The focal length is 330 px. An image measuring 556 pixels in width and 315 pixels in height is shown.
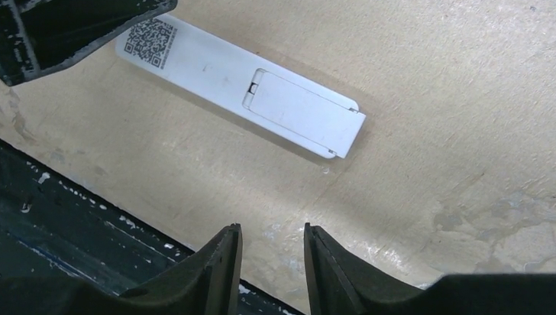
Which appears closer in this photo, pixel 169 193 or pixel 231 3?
pixel 231 3

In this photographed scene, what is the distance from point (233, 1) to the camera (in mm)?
205

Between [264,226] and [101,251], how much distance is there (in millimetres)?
128

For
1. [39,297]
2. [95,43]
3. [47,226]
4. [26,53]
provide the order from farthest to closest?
1. [47,226]
2. [95,43]
3. [26,53]
4. [39,297]

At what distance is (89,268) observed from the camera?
0.814 ft

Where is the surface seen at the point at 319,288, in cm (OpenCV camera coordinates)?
(1.4, 4.6, 11.4)

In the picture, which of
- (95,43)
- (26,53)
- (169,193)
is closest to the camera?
(26,53)

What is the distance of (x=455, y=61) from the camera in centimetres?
18.6

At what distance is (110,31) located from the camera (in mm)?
136

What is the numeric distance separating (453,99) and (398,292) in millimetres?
154

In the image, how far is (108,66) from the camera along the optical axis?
227 millimetres

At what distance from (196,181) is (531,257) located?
212mm

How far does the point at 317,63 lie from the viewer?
0.20 metres

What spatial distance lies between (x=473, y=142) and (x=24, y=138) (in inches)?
12.23

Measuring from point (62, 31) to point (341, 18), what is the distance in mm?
141

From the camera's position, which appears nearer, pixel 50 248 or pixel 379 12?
pixel 379 12

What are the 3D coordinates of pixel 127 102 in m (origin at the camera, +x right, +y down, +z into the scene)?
(-0.103, -0.038, 0.228)

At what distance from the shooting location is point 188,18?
8.35 inches

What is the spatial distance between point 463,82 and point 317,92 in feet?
0.27

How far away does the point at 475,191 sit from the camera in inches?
7.59

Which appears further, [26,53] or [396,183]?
[396,183]

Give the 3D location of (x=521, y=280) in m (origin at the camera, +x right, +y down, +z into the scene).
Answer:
(0.025, 0.013, 0.033)

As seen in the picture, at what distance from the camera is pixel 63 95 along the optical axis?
23.7 cm
